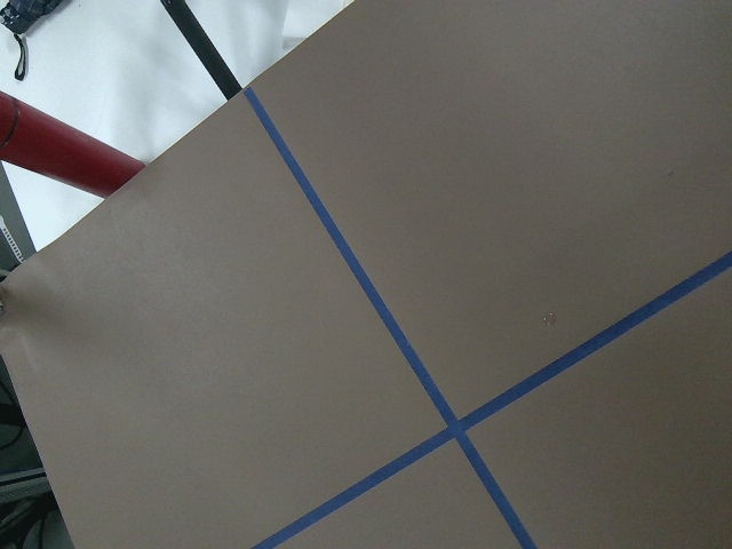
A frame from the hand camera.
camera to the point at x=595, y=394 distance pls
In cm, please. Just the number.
42.1

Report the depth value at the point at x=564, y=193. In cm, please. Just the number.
45.0

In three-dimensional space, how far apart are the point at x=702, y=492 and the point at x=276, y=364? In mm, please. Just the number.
361

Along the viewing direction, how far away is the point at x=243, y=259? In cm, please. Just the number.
53.0

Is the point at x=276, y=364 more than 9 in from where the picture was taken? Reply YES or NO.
YES

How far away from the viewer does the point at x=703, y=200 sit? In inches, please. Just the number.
16.5

